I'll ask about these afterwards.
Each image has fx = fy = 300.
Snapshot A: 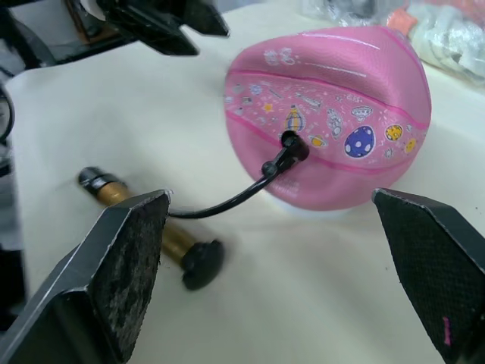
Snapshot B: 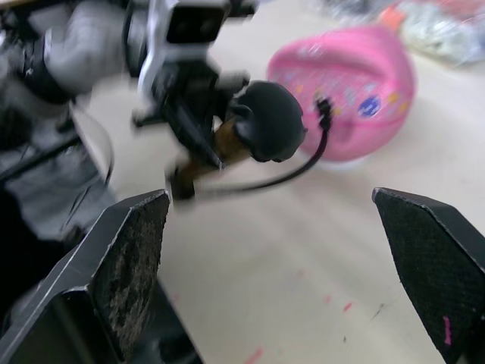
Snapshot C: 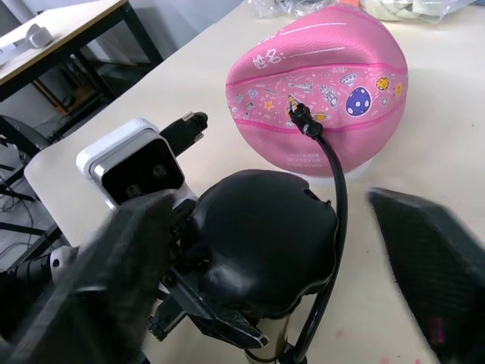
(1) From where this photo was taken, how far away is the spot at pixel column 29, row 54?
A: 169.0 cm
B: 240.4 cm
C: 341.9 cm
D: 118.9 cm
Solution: D
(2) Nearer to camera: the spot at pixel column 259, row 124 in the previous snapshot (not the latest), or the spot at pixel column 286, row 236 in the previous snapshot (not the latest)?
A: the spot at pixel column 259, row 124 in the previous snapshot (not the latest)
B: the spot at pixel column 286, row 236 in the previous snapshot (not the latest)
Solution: A
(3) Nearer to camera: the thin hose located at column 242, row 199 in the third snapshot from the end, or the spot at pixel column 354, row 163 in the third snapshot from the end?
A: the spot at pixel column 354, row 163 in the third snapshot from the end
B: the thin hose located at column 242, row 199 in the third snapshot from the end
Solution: A
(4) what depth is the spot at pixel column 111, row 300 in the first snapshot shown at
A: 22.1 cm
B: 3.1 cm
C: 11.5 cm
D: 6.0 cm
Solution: D
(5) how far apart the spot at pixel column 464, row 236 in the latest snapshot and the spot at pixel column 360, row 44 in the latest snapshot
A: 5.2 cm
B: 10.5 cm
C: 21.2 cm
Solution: C
